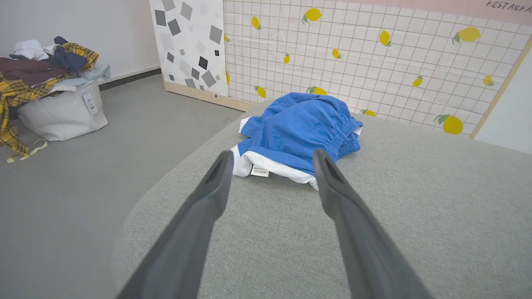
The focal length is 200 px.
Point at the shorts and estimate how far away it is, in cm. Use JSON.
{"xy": [299, 128], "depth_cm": 30.8}
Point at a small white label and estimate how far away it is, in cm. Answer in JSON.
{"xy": [259, 170], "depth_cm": 28.4}
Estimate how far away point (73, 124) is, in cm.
95.4
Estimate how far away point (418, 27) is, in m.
0.740
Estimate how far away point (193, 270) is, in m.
0.062
